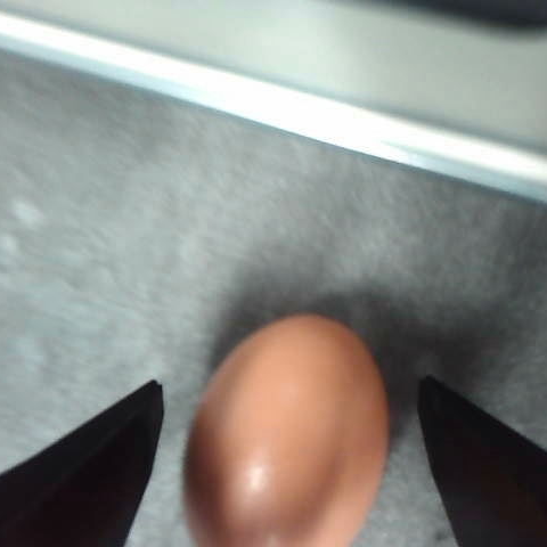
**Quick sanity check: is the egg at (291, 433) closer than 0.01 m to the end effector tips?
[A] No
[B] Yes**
A

